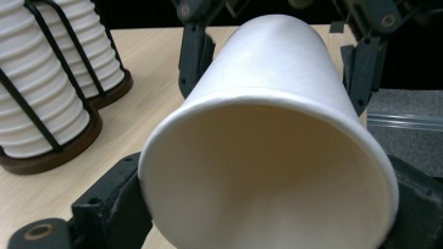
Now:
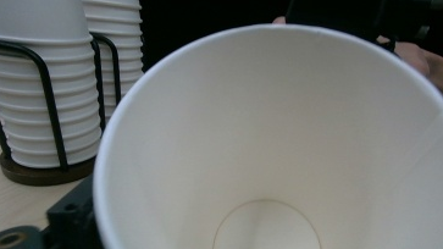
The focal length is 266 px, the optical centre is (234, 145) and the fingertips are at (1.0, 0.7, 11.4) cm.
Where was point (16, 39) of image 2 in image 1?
out of view
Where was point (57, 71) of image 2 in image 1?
[0, 50]
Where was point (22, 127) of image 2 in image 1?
out of view
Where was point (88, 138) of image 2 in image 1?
[69, 113]
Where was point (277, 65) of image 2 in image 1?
out of view
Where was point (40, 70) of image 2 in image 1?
out of view
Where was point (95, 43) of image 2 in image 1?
[32, 6]
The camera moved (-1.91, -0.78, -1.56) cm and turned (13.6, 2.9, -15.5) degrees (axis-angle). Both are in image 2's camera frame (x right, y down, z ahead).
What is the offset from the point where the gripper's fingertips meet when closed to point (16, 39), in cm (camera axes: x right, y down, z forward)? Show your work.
In image 1: out of view, so can't triangulate
Depth by eye ≈ 21.0 cm
Right of the camera ≈ -17.4 cm
Down from the camera ≈ -8.5 cm
From the fingertips = (right, down, depth) − fingertips = (-17.4, -8.5, 21.0) − (1.0, 0.7, 11.4) = (-18.4, -9.2, 9.6) cm
Between the fingers? no
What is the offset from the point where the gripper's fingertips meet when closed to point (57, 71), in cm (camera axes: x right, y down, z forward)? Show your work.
In image 1: (0, 50)
Lens distortion: small
With the camera's turn undone = (0, 50) rotated by (-13.6, -2.9, 15.5) degrees = (20, 56)
Shift in x = 20 − 57 = -37 px
Pixels from centre = 20 − 234 = -214 px
Depth = (focal length × move right − pixels from centre × move ahead) ÷ shift = (266 × (-1.91) − (-214) × (-1.56)) ÷ (-37) = (-508.06 − 333.84) ÷ (-37) = -841.9 ÷ (-37) = 22.8 cm
Right of the camera ≈ -15.3 cm
Down from the camera ≈ -6.5 cm
From the fingertips = (right, down, depth) − fingertips = (-15.3, -6.5, 22.8) − (1.0, 0.7, 11.4) = (-16.3, -7.2, 11.4) cm
Between the fingers? no
